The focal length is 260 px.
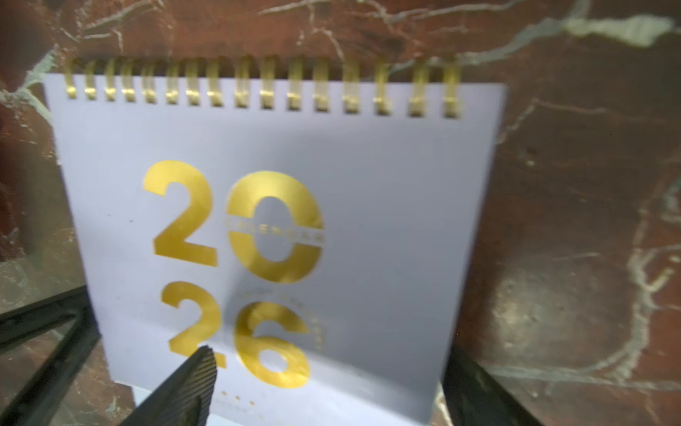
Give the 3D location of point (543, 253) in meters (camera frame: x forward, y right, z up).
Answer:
(0.084, 0.062, -0.012)

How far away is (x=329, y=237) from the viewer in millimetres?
85

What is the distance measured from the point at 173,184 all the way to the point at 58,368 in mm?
91

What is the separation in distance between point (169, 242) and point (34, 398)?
76 millimetres

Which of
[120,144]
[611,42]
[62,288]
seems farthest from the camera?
[62,288]

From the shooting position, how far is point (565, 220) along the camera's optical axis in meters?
0.080

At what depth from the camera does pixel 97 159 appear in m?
0.096

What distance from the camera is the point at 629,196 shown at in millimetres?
75

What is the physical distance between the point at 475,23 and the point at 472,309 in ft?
0.270

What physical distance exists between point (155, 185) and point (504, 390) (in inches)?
5.01

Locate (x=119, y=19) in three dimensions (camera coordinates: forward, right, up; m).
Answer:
(0.093, -0.083, 0.068)

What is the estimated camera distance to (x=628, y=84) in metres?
0.069

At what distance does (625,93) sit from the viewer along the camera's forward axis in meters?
0.070

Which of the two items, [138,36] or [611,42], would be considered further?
[138,36]

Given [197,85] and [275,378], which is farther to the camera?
[275,378]

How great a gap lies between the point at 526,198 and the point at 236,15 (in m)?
0.106

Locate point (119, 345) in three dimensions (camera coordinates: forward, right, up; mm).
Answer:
(120, -106, -59)

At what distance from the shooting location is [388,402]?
0.323ft

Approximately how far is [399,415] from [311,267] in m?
0.063

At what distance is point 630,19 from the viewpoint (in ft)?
0.217

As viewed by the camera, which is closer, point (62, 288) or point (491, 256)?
point (491, 256)

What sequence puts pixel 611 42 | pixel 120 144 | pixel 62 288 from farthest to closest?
pixel 62 288
pixel 120 144
pixel 611 42

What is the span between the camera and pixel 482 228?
8.5cm
